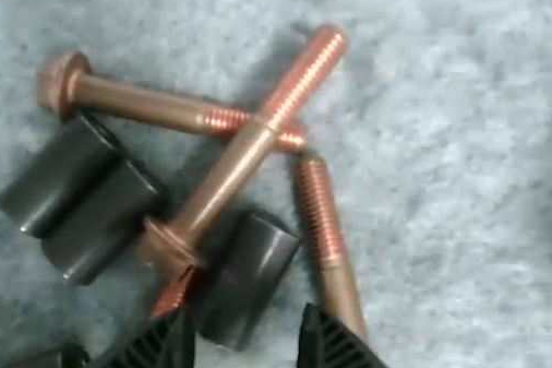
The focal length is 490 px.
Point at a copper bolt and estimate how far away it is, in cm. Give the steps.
Pixel: (168, 245)
Edges: (155, 268), (315, 33)
Size in pixels = √((315 - 155)² + (268 - 33)²) = 284 px
Actual size ≈ 7.1 cm
Depth = focal length · actual size / size in pixels = 490 · 7.1 / 284 = 12.2 cm
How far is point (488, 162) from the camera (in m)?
0.130
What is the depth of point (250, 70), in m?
0.139
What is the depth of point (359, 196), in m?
0.133
